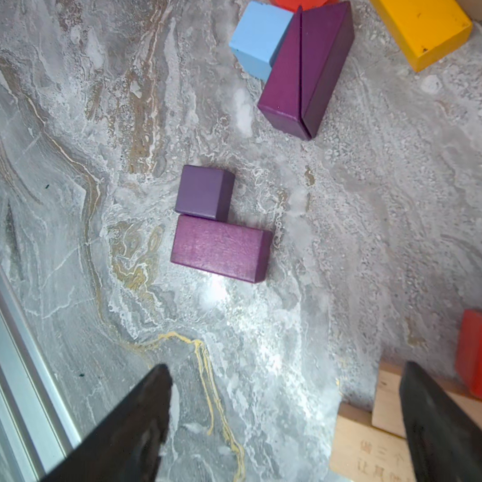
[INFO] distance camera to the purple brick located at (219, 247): 18 cm
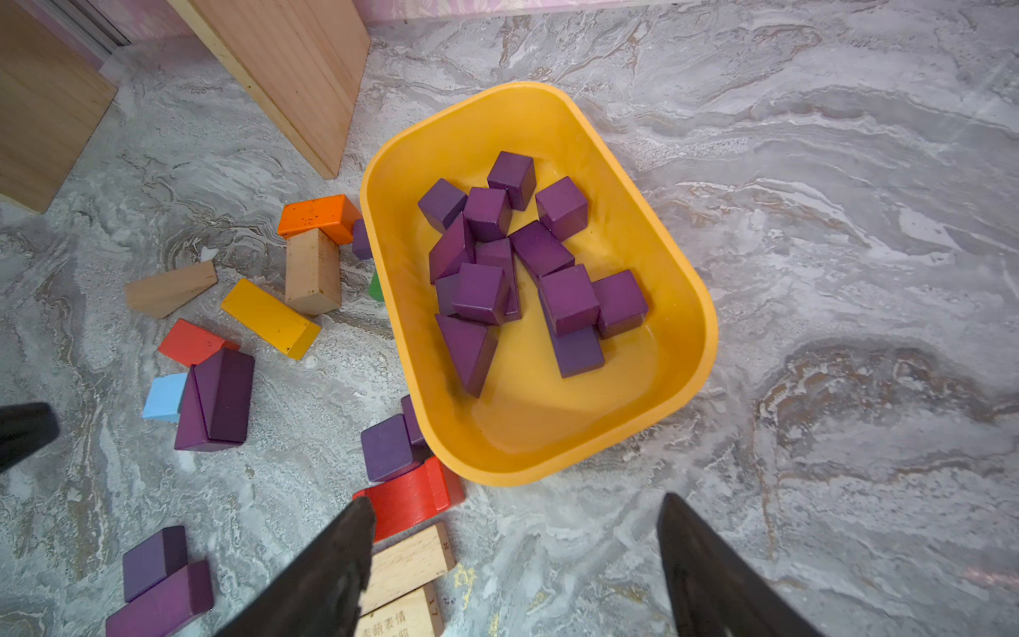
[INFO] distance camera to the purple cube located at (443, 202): 28 cm
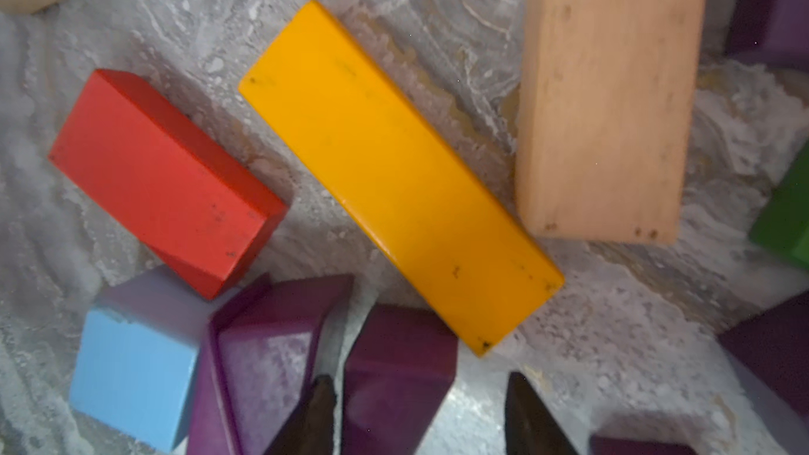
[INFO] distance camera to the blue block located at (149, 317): 10 cm
